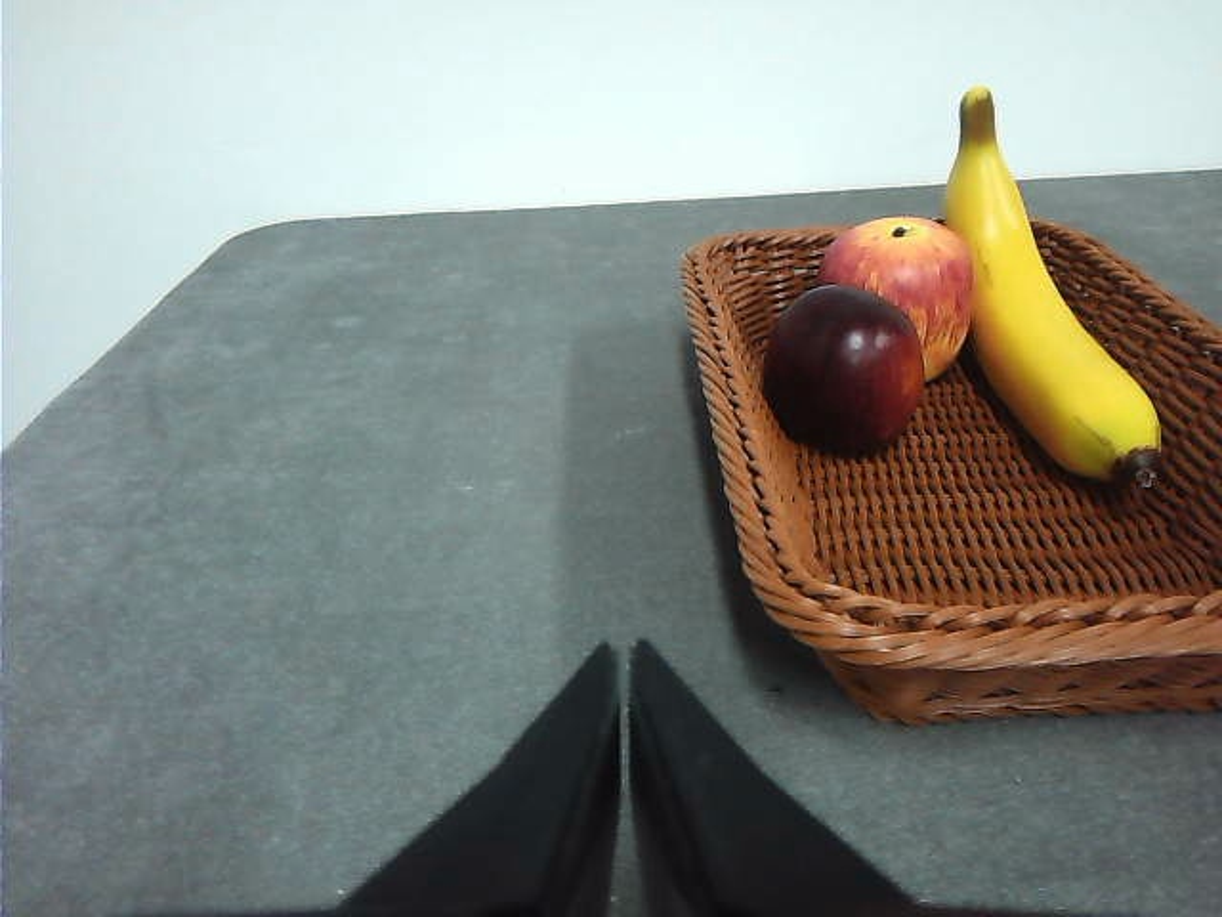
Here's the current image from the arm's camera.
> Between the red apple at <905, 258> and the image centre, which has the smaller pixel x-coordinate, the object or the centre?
the centre
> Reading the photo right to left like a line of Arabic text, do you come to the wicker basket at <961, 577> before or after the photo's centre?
before
